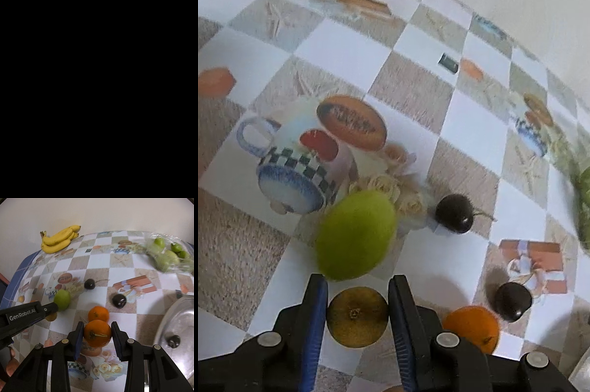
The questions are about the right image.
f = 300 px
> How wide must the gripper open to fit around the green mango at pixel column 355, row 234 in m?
0.051 meters or so.
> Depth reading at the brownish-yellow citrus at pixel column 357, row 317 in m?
About 0.112 meters from the camera.
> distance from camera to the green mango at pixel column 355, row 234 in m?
Estimated at 0.148 meters.
